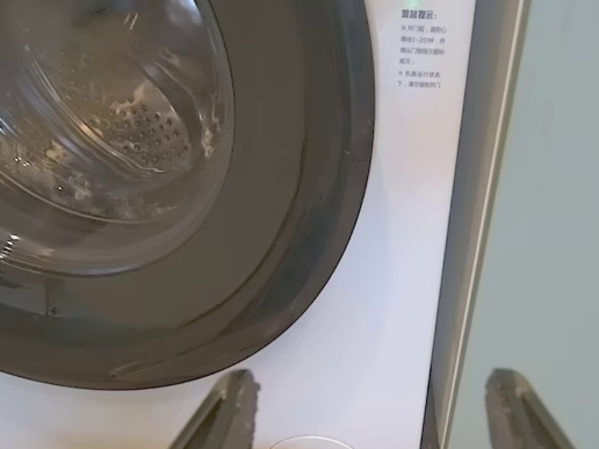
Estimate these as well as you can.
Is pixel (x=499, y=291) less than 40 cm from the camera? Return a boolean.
false

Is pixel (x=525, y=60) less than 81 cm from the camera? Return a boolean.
true

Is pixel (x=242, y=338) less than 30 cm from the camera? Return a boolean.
false

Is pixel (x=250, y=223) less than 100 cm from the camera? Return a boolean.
true

